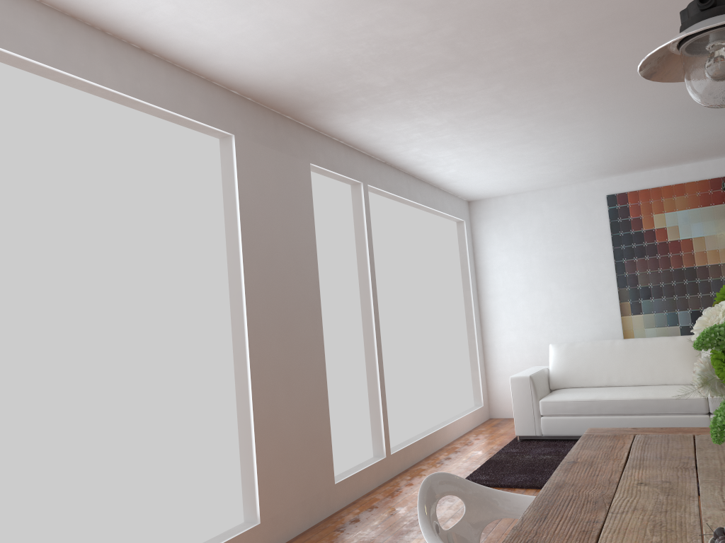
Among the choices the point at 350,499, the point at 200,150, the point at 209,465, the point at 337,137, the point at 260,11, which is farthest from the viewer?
the point at 200,150

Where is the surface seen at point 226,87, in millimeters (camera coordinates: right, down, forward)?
(-741, -1007, 3429)

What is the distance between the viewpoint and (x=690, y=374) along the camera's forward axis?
544 cm

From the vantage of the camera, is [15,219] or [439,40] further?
[15,219]

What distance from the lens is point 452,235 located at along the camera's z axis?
884 centimetres

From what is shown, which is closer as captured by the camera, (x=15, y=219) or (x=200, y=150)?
(x=15, y=219)

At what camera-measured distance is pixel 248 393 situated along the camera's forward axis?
11.0ft

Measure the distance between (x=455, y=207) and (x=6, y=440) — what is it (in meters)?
5.33

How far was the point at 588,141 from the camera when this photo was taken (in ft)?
16.9

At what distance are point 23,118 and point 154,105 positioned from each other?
4.95 metres

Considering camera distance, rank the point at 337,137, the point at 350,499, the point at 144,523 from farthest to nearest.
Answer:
the point at 144,523 → the point at 337,137 → the point at 350,499

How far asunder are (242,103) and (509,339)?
4.55 metres

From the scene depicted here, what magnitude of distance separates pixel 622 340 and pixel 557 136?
2.18 meters

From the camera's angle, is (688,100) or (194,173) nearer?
(688,100)

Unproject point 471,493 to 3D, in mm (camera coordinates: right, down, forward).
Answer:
(318, 646, 1826)

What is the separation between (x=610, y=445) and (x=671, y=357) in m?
4.26

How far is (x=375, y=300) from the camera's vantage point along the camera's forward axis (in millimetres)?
4818

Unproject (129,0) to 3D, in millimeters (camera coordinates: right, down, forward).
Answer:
(-925, -1077, 2491)

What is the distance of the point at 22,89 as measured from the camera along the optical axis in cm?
688

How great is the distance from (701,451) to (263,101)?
2.90 m

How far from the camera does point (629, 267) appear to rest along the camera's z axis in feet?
21.4

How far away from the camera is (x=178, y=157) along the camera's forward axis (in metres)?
8.13

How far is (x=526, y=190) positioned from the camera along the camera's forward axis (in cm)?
698
